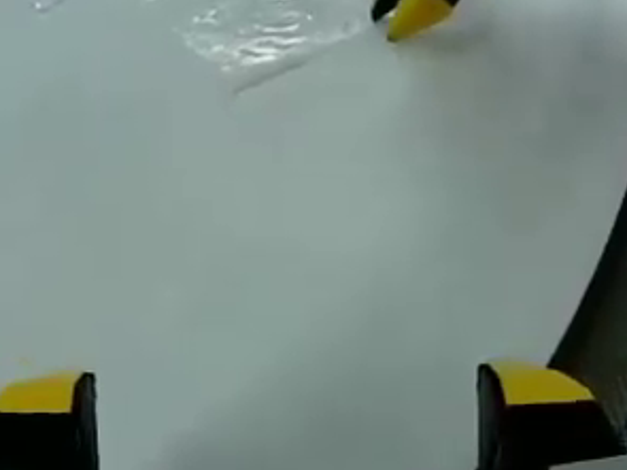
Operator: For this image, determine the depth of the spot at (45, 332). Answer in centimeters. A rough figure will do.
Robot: 18 cm
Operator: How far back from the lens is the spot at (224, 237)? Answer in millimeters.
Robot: 209 mm
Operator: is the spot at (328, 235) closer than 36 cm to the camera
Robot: yes
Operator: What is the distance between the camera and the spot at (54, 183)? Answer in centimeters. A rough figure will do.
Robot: 24 cm
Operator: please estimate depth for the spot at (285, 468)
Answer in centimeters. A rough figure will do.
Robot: 15 cm
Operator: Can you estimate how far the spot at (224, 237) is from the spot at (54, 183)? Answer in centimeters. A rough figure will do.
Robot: 13 cm
